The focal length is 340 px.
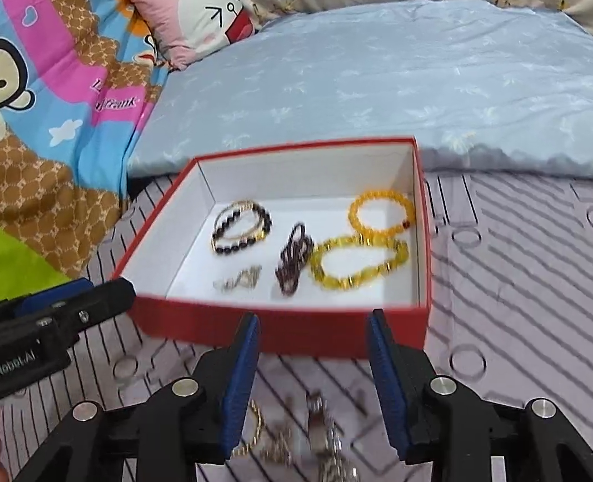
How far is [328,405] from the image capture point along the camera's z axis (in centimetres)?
20.3

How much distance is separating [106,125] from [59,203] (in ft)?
0.535

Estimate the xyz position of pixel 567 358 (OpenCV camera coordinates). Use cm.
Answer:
(18.4, 8.2, 17.2)

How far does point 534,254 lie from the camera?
238 millimetres

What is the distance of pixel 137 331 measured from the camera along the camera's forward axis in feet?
0.913

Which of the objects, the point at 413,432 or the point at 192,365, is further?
the point at 192,365

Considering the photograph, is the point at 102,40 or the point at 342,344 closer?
the point at 342,344

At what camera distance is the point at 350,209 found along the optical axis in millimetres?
326

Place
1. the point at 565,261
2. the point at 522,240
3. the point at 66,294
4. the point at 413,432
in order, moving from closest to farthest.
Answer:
the point at 413,432 → the point at 66,294 → the point at 565,261 → the point at 522,240

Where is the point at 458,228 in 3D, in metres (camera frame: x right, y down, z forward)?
(0.142, -0.011, 0.280)

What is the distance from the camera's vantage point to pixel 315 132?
384 mm

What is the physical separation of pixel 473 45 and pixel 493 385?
2.159 feet

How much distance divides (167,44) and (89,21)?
0.250m

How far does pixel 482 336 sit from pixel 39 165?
0.578 meters

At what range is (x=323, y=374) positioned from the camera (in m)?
0.219

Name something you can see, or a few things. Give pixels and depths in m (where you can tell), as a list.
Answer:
- folded light blue quilt [477, 85]: 0.408 m
- dark garnet strand [293, 258]
- silver watch [333, 458]: 0.175 m
- red box [288, 330]: 0.202 m
- dark beaded bracelet [241, 227]

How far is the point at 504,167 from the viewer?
1.006 feet

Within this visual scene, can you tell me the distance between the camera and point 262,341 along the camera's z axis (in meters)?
0.224
